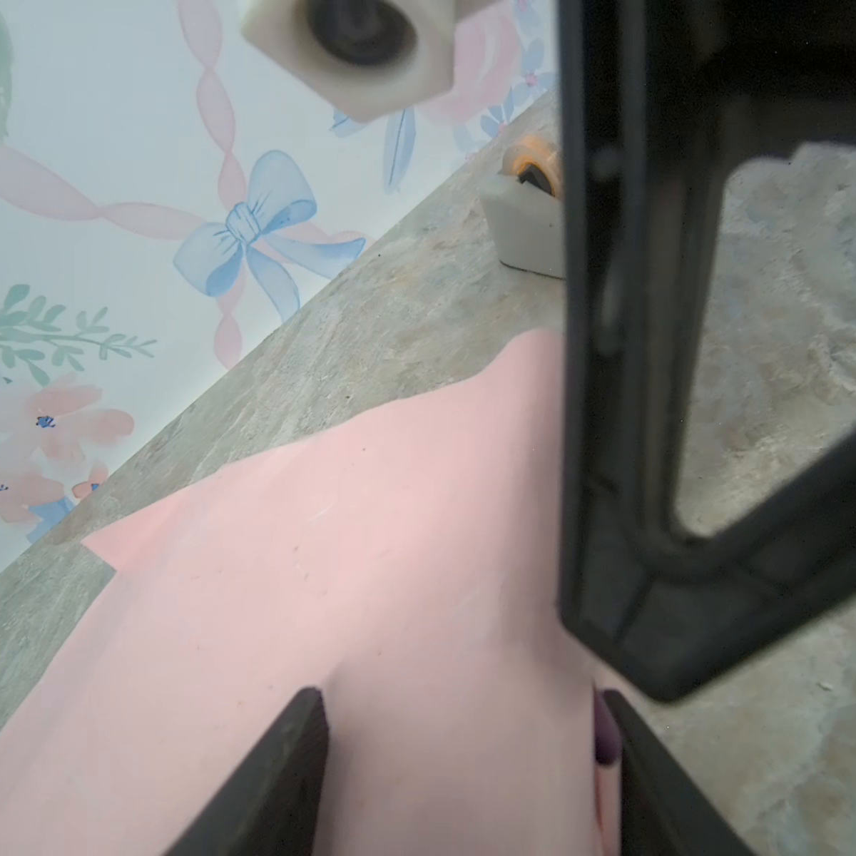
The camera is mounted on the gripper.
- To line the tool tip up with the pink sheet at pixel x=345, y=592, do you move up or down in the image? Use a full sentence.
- In image space, the end effector points at the pink sheet at pixel x=345, y=592 after moving up.
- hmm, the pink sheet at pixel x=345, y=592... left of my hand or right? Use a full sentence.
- To center on the pink sheet at pixel x=345, y=592, the arm must translate left.
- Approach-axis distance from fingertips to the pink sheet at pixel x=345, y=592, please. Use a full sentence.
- The approach-axis offset between the TCP and the pink sheet at pixel x=345, y=592 is 1.8 centimetres.
